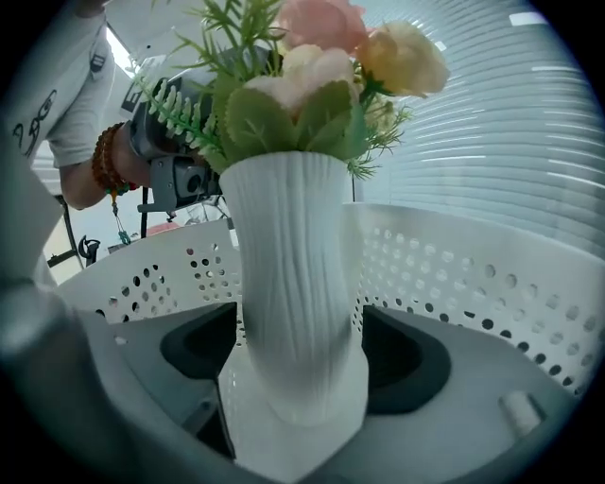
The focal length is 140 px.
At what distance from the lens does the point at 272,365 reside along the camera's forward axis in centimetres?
6.2

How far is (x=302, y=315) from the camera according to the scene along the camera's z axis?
6.3cm

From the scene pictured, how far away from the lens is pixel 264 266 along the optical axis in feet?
0.221

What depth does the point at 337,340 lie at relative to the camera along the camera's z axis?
6.7 cm

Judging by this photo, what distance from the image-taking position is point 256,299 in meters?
0.068

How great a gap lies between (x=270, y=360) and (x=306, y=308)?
0.038 m

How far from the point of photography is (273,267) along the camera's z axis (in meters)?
0.066

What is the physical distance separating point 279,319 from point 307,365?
0.100 ft

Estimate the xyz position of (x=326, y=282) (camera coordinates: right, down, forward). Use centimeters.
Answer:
(1.2, 2.2, 6.9)

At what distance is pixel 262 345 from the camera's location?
6.5 centimetres

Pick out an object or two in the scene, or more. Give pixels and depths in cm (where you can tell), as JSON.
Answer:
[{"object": "ribbed white vase", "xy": [297, 303], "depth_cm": 6.4}, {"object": "basket wall", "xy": [455, 275]}]

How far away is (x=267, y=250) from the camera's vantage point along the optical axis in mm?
67

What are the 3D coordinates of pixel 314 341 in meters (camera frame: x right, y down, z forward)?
(0.006, 0.052, 0.062)

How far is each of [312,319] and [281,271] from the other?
0.093 ft
